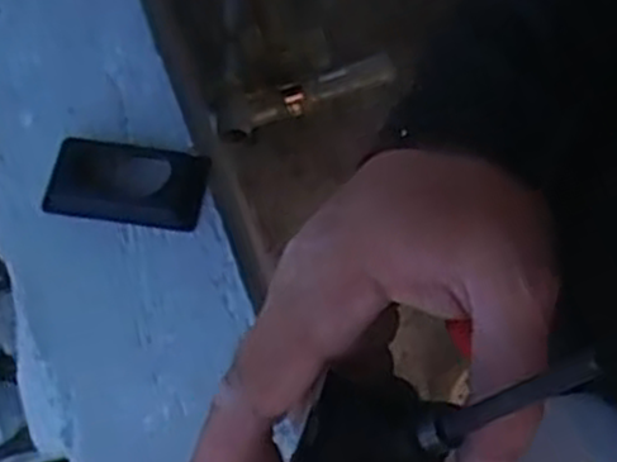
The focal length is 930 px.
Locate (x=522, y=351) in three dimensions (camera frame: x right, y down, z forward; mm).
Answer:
(63, 36, 271)

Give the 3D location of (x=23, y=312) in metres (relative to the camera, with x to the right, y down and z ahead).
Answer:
(-0.143, 0.040, 0.511)

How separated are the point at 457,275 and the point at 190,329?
0.250 meters

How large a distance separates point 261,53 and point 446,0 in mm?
366

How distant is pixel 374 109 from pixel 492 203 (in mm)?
1222

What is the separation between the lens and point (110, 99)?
547mm

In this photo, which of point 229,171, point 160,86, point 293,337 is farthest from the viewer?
point 229,171

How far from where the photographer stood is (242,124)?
1.439 metres

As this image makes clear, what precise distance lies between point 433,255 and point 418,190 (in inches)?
0.78

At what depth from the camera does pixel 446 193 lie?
0.280 metres

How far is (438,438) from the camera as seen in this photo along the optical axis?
0.847 ft

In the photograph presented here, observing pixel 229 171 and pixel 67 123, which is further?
pixel 229 171

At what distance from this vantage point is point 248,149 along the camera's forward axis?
1.418 meters

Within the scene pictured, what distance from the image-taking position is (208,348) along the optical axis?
1.633 feet

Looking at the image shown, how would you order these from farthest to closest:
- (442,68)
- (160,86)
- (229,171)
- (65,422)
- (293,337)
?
(229,171) > (160,86) > (65,422) > (442,68) > (293,337)

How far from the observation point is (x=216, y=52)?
1.467 m

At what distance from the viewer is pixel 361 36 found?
1585mm

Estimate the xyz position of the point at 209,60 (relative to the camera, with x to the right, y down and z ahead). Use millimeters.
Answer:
(-149, -262, 1454)

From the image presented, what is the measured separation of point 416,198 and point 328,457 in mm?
81

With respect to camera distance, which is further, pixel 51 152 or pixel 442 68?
pixel 51 152

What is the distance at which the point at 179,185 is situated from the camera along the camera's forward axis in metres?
0.514

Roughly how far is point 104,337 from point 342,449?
0.819ft

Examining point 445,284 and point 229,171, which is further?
point 229,171
